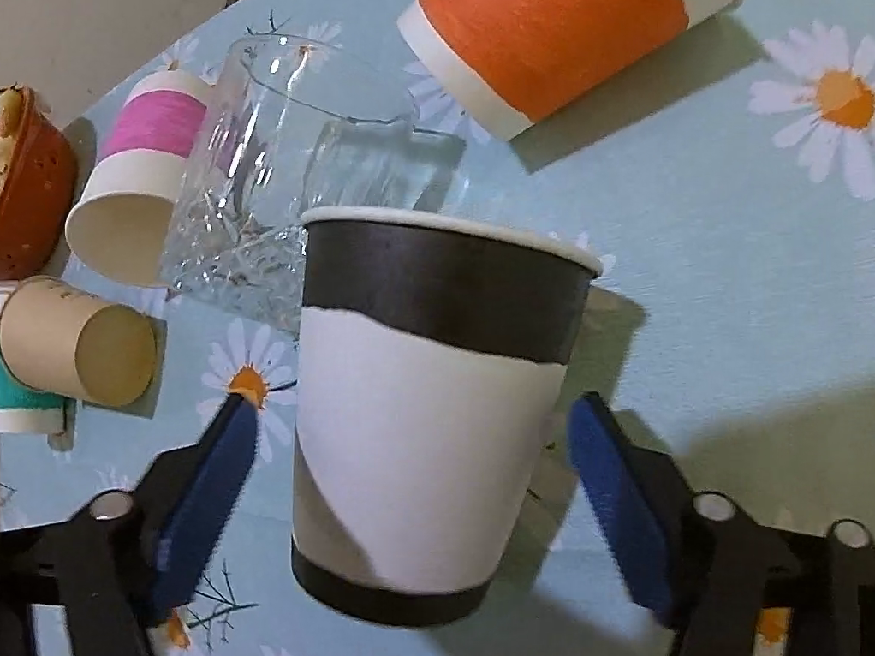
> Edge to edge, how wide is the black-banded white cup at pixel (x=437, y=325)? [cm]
6 cm
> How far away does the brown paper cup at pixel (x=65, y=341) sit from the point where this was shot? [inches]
8 in
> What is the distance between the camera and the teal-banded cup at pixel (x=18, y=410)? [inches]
10 in
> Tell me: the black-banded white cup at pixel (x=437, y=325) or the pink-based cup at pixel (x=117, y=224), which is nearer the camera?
The black-banded white cup
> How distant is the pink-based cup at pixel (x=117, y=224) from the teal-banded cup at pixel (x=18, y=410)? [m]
0.17 m
